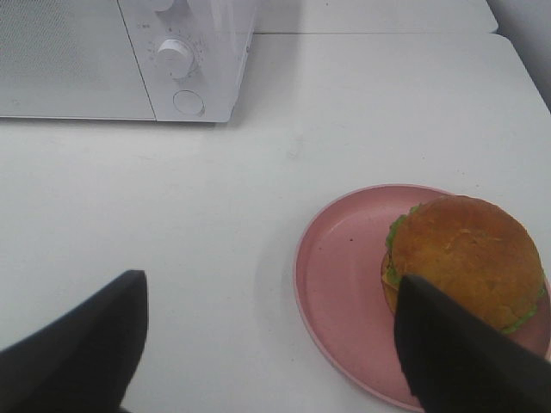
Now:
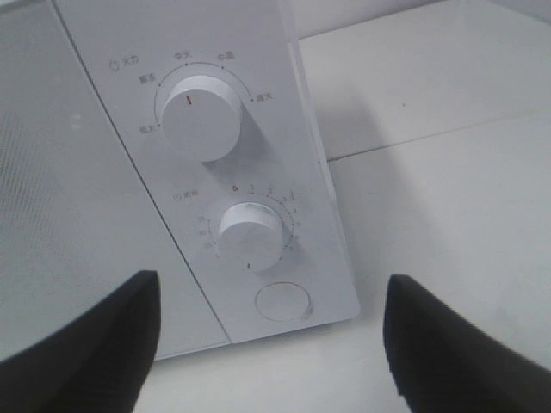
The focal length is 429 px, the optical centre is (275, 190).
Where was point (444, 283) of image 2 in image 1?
[283, 119]
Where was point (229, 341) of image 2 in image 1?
[155, 118]
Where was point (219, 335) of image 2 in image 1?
[150, 114]
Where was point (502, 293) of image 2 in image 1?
[306, 129]
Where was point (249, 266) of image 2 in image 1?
[171, 74]
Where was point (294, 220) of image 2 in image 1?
[200, 57]
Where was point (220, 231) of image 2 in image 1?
[158, 51]
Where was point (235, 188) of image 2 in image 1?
[170, 30]
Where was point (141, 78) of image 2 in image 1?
out of view
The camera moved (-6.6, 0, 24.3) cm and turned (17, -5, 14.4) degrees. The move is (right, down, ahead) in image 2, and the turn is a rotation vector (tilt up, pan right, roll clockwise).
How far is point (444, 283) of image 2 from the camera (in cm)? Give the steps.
Same point in image 1: (283, 119)
Lens distortion: small
With the camera's turn undone = (283, 119) rotated by (-17, 5, -14.4) degrees = (318, 241)
Shift in x = 318 - 444 = -126 px
Pixels from centre = 318 - 275 = 43 px
Depth = (focal length × move right - pixels from centre × move ahead) / shift = (429 × (-6.6) - 43 × 24.3) / (-126) = (-2831.4 - 1044.9) / (-126) = -3876.3 / (-126) = 30.8 cm
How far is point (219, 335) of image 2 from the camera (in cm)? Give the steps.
Same point in image 1: (150, 114)
Lens distortion: small
With the camera's turn undone = (150, 114) rotated by (-17, 5, -14.4) degrees = (191, 270)
Shift in y = 270 - 335 = -65 px
Pixels from centre = 270 - 190 = 80 px
Depth = (focal length × move down - pixels from centre × move ahead) / shift = (429 × 0 - 80 × 24.3) / (-65) = (0 - 1944) / (-65) = -1944 / (-65) = 29.9 cm
